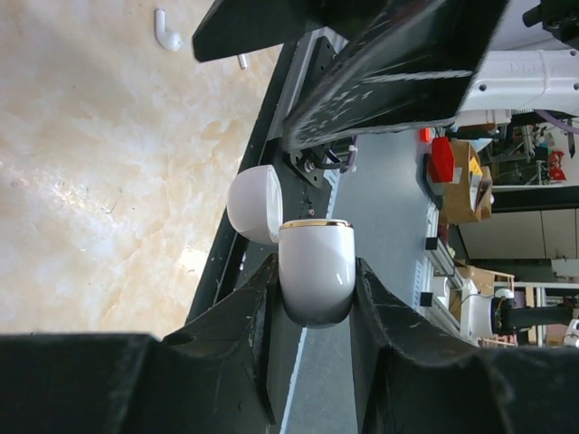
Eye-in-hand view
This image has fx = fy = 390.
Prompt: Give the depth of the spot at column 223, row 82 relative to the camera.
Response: Roughly 36.2 cm from the viewpoint.

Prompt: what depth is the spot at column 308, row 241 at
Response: The camera is 10.8 cm from the spot at column 308, row 241.

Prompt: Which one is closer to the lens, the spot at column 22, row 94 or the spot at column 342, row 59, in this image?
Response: Should be the spot at column 342, row 59.

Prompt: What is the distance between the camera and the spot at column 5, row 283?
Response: About 21.9 cm.

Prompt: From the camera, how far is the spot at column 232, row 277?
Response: Around 36.1 cm.

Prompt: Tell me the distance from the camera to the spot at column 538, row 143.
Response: Depth: 510.0 cm.

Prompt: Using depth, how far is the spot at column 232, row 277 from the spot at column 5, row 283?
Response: Close to 17.5 cm.

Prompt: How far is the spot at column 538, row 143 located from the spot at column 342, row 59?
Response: Roughly 609.4 cm in a straight line.

